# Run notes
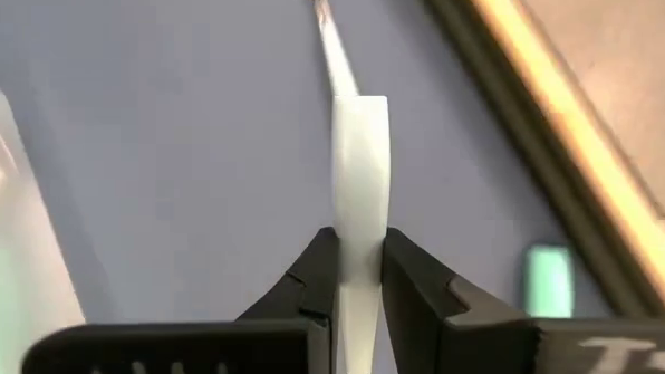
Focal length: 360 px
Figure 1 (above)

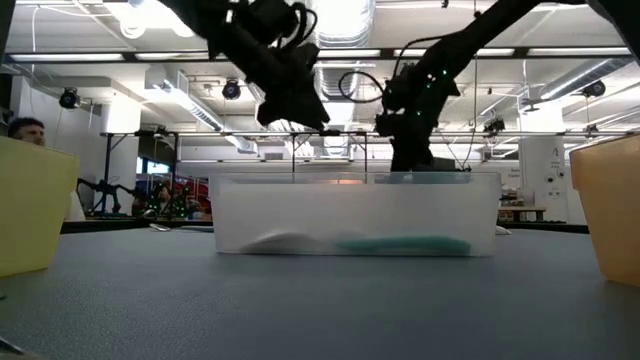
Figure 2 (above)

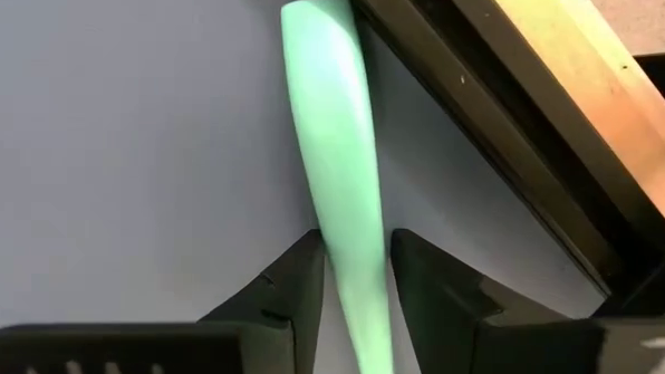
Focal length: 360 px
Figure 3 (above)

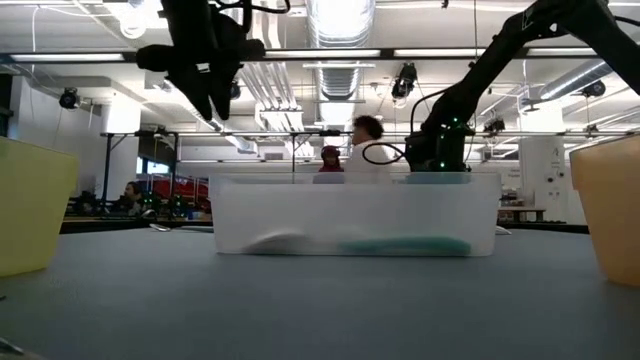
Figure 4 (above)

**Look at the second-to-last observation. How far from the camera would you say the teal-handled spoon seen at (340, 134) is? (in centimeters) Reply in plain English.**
The teal-handled spoon seen at (340, 134) sits about 8.6 cm away.

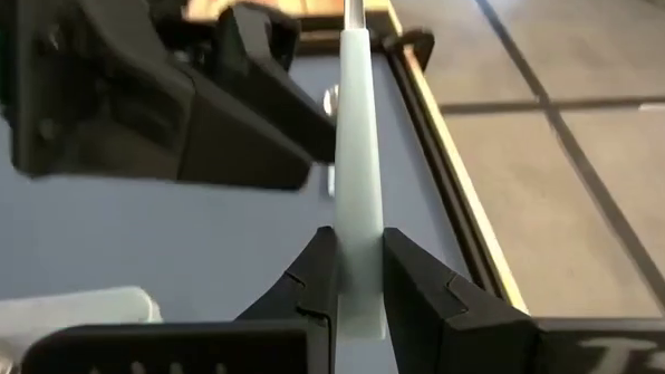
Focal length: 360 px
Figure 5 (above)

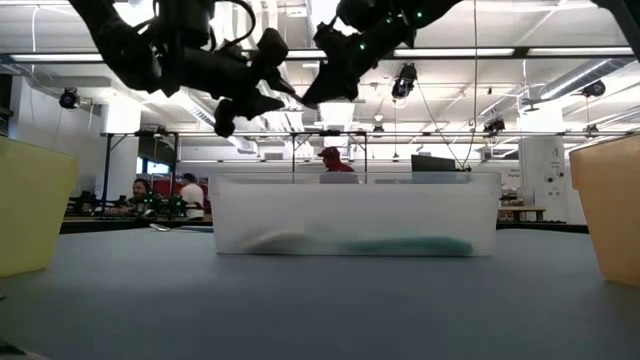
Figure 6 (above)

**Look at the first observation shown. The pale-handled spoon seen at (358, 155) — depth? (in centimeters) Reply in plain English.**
I'd say 9.5 cm.

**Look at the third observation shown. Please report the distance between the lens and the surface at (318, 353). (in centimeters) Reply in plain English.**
11.2 cm from the camera.

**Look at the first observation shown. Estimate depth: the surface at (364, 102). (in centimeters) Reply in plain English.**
The depth is 9.5 cm.

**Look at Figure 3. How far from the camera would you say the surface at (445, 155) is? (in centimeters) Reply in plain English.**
Depth: 8.9 cm.

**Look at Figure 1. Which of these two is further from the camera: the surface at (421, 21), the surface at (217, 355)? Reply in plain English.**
The surface at (421, 21), it's more distant.

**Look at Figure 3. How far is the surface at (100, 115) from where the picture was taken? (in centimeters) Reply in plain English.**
It's 9.4 cm away.

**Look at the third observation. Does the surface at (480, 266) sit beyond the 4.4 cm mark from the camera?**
yes

